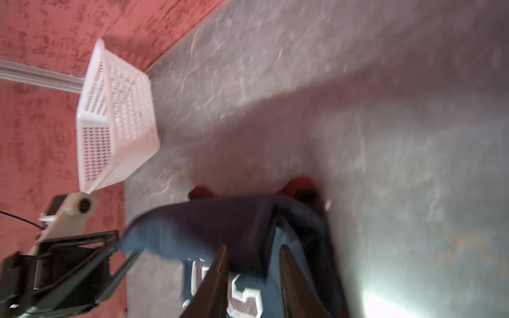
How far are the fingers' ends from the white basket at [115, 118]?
about 379 mm

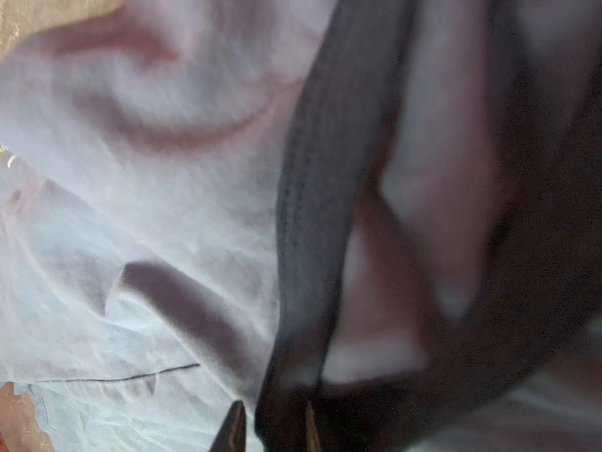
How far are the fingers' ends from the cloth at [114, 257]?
about 85 mm

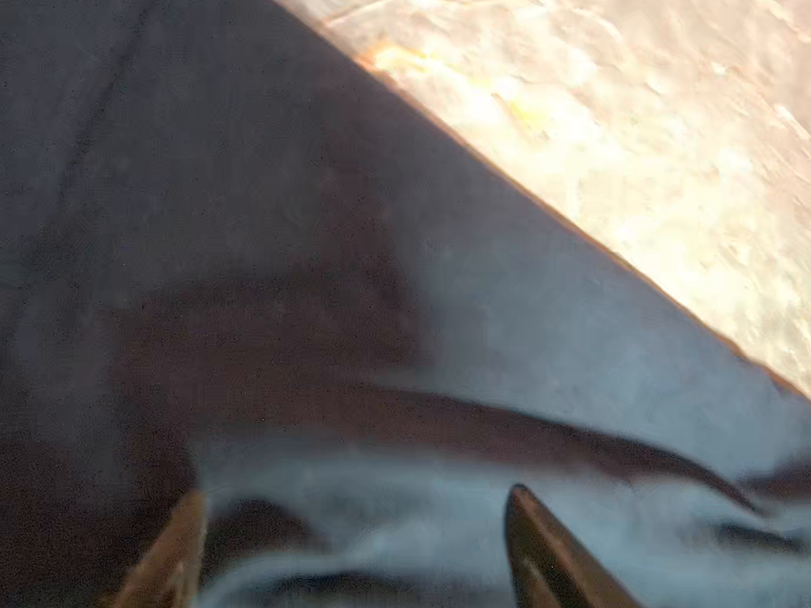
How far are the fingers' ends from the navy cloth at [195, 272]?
about 68 mm

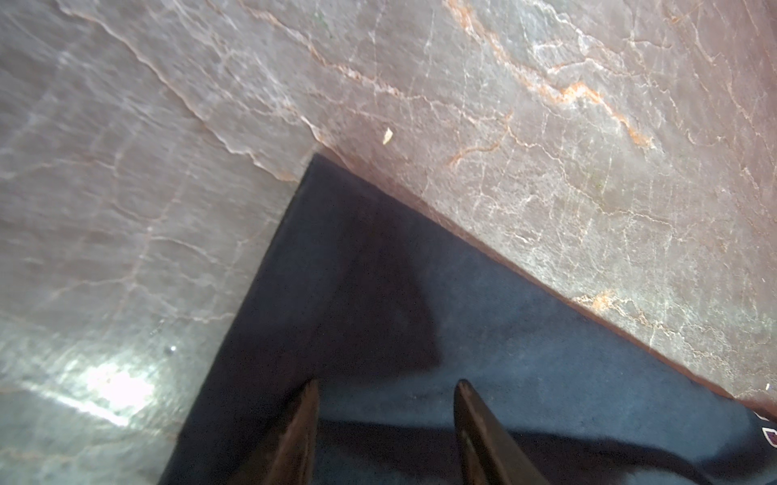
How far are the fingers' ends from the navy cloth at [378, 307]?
about 29 mm

